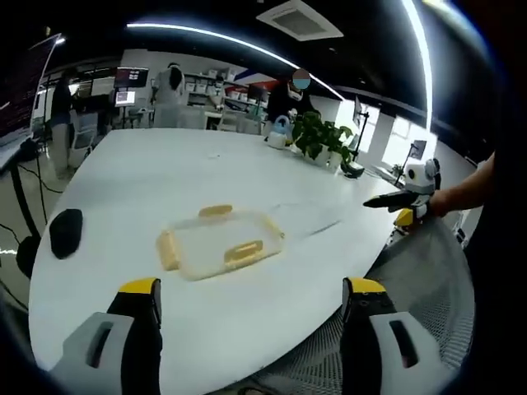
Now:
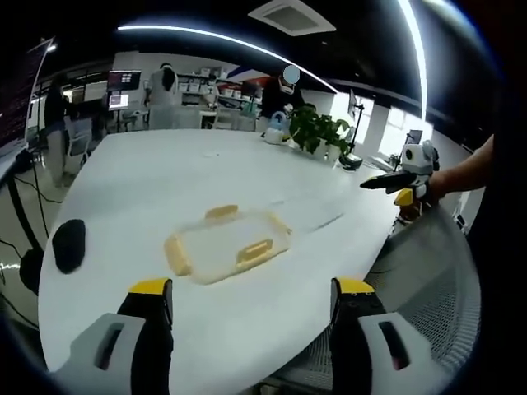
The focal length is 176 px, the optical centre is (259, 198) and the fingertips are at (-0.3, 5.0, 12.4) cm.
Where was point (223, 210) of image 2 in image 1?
[217, 209]
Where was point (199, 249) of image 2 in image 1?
[190, 245]
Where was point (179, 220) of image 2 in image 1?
[173, 217]
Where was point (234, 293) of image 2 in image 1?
[220, 291]
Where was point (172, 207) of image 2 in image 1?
[168, 204]
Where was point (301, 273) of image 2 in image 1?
[292, 277]
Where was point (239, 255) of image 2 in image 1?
[228, 254]
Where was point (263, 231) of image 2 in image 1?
[255, 233]
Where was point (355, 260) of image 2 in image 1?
[349, 267]
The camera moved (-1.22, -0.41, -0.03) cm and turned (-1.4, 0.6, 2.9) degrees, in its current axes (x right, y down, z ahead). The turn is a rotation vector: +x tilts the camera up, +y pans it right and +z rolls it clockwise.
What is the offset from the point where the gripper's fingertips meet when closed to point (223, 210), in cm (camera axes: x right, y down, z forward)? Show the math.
In image 1: (217, 209)
Lens distortion: small
Corrected for the turn = (217, 209) rotated by (1.4, -0.6, -2.9) degrees = (216, 207)
Disparity in x = 216 - 223 = -7 px, too small to triangulate
Estimated depth: about 28.1 cm
Right of the camera = (x - centre x) * depth / focal length = (223 - 259) * 28.1 / 176 = -5.7 cm
Down from the camera = (y - centre y) * depth / focal length = (210 - 198) * 28.1 / 176 = 1.9 cm
Offset = (right, down, depth) - fingertips = (-5.7, 1.9, 28.1) - (-0.3, 5.0, 12.4) = (-5.4, -3.1, 15.7) cm
Would the fingertips close on that exact spot? no
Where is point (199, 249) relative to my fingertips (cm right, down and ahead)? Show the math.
In image 1: (190, 245)
Lens distortion: small
Corrected for the turn = (190, 245) rotated by (1.4, -0.6, -2.9) degrees = (191, 244)
Disparity in x = 191 - 199 = -8 px, too small to triangulate
Estimated depth: about 23.2 cm
Right of the camera: about -8.6 cm
Down from the camera: about 7.1 cm
Offset = (right, down, depth) - fingertips = (-8.6, 7.1, 23.2) - (-0.3, 5.0, 12.4) = (-8.3, 2.1, 10.8) cm
Would the fingertips close on that exact spot? no
